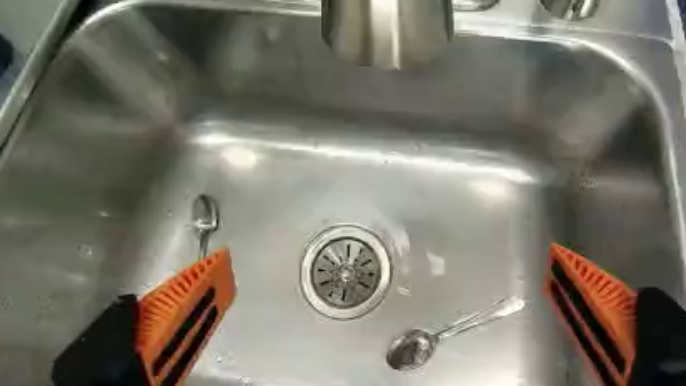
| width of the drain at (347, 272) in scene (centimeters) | 11.4 |
